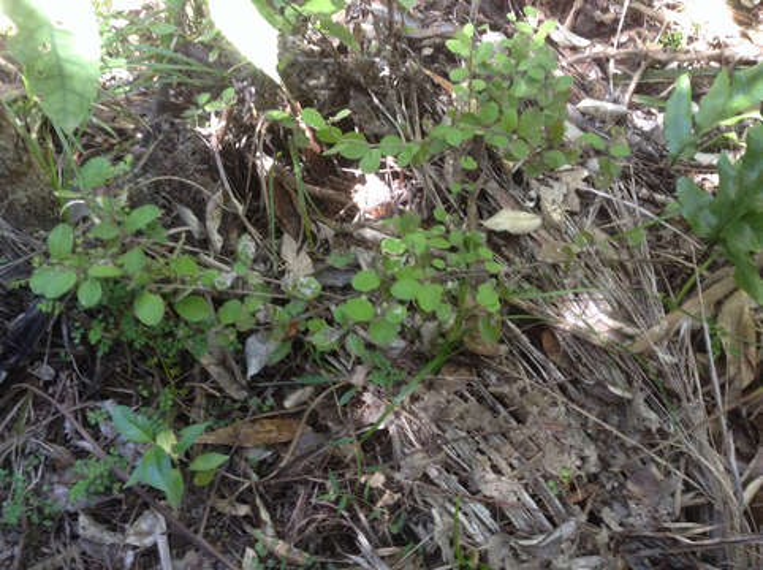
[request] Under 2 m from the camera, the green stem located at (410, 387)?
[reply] yes
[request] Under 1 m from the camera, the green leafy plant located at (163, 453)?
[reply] yes
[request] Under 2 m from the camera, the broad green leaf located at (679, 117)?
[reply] yes
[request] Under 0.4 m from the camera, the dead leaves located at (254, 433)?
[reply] no
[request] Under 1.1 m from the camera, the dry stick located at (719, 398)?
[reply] yes
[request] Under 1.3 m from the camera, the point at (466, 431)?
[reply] yes
